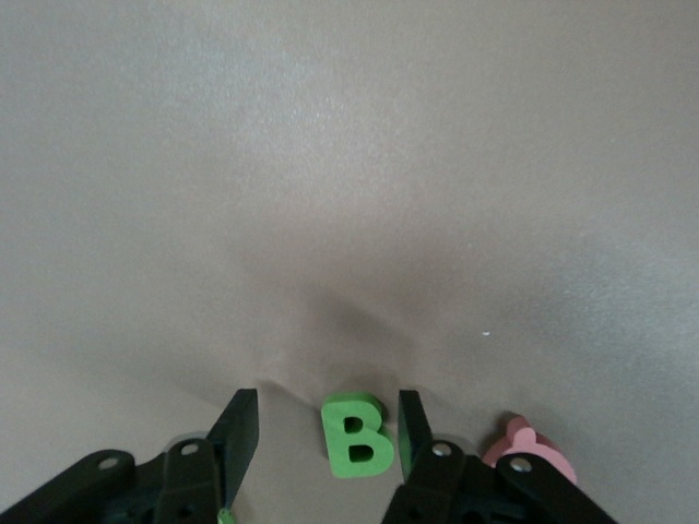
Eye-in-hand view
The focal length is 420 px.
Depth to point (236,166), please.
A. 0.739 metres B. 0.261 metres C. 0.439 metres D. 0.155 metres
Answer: D
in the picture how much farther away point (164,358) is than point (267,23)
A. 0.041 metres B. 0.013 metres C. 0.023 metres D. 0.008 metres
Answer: C
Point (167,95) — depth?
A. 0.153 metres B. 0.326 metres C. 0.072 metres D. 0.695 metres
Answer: A
